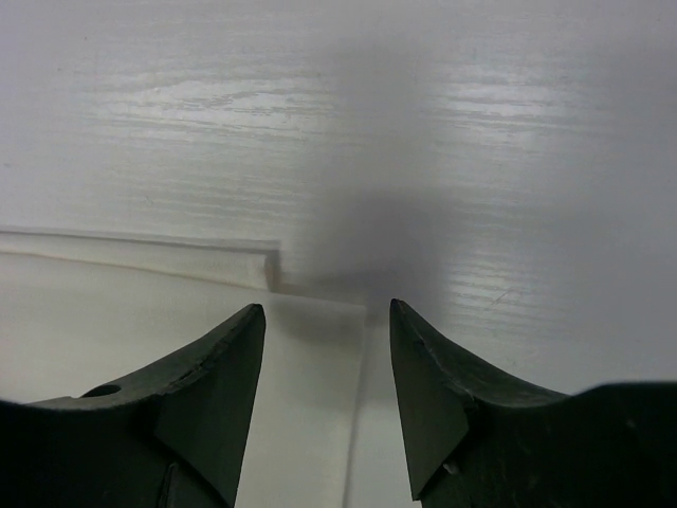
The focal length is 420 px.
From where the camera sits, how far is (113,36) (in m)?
0.145

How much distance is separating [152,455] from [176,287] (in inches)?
4.77

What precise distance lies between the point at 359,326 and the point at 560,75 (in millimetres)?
115

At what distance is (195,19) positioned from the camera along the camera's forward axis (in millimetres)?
140

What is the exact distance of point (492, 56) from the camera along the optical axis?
13.5 cm

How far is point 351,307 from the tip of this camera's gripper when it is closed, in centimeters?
2.2

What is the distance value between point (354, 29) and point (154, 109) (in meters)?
0.077

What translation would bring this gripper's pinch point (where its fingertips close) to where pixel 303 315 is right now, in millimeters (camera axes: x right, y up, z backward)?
(-10, -5, -23)

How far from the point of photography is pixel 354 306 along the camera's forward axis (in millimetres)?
169

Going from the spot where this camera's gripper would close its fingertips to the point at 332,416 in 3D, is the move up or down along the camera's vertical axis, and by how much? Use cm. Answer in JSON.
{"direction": "down", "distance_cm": 5.2}

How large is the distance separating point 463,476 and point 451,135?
113 millimetres

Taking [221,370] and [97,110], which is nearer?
[221,370]

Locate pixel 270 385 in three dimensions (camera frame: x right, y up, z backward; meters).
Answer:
(-0.031, -0.057, -0.185)

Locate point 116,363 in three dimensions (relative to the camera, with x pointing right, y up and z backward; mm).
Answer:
(-102, -49, -190)

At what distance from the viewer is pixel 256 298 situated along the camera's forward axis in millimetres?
172

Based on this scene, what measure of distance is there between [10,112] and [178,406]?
0.154 meters

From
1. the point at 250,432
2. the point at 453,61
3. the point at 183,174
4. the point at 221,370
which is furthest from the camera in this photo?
the point at 250,432

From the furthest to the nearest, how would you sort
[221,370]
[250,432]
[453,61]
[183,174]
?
[250,432] > [183,174] > [453,61] > [221,370]

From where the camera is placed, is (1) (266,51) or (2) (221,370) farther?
(1) (266,51)

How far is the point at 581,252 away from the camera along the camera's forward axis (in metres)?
0.153

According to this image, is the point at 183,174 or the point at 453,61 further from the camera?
the point at 183,174

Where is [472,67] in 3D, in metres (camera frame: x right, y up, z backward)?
(0.043, 0.063, -0.137)

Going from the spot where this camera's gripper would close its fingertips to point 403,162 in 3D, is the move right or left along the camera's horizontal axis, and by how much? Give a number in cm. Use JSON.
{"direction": "right", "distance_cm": 2.8}

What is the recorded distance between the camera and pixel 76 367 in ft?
0.632

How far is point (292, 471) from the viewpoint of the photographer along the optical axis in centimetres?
20.0

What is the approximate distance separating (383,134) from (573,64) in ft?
0.212

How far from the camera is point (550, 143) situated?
0.465ft
